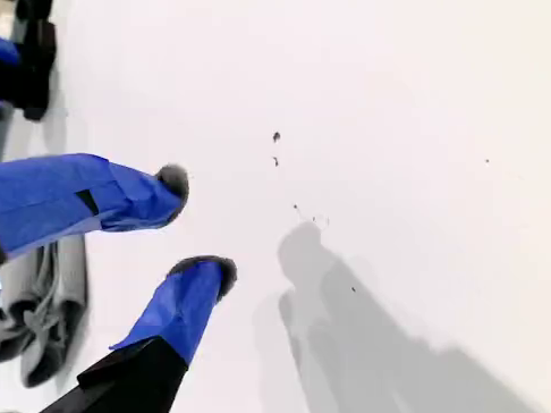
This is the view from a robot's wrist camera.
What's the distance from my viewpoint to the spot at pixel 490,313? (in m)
0.105

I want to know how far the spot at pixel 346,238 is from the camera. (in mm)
141

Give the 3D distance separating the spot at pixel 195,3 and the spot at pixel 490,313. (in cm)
21.4

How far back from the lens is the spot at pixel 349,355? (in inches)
5.3

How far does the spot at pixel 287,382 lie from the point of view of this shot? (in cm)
15.2

